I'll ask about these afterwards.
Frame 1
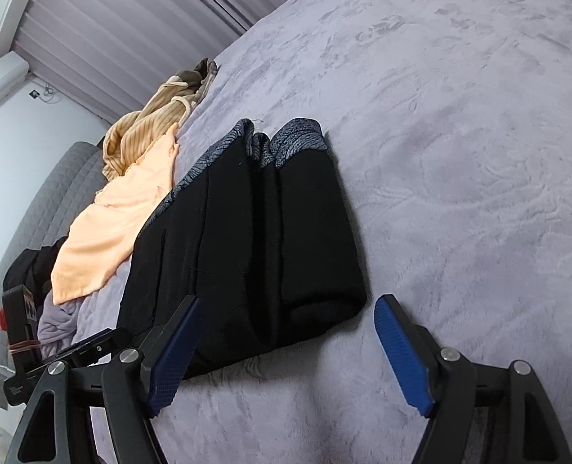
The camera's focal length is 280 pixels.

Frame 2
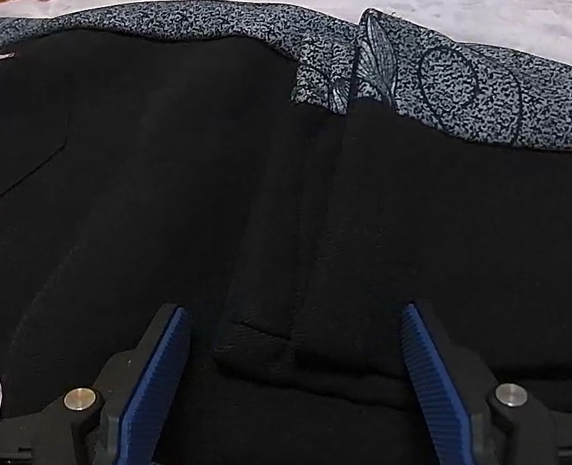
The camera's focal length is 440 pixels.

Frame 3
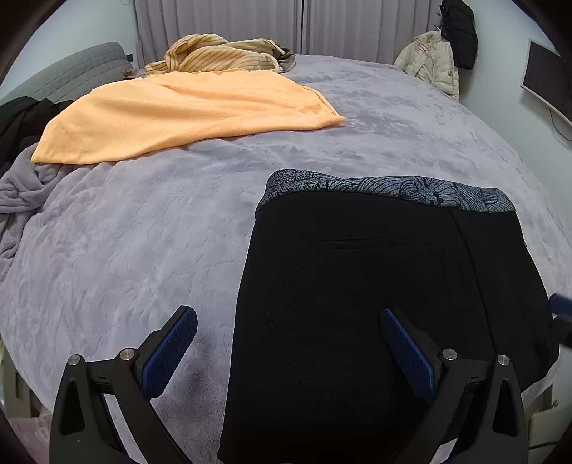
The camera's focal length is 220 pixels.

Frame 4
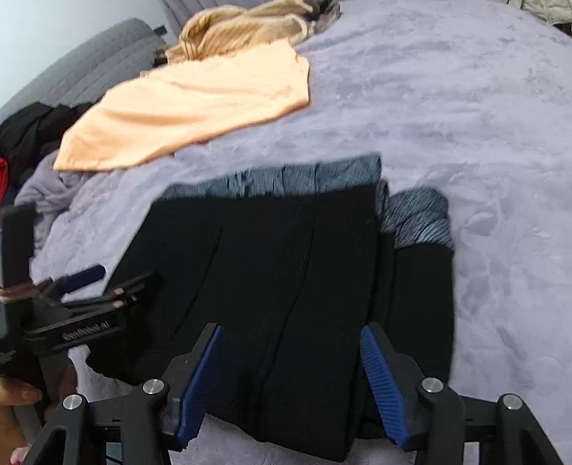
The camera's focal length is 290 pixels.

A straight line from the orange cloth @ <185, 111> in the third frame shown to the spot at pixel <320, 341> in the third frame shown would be 435 millimeters long.
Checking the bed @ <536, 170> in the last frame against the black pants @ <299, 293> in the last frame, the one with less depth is the black pants.
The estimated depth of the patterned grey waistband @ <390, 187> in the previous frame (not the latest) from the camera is 149 millimeters.
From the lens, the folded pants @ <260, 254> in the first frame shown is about 167 millimeters away.
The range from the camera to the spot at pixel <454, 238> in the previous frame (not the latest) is 129 millimeters.
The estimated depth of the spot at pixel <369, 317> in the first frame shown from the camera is 133 millimeters.
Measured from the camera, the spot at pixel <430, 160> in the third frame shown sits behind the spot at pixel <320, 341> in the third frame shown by 186 millimeters.
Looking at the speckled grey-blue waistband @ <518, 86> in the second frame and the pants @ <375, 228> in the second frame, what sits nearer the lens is the pants.
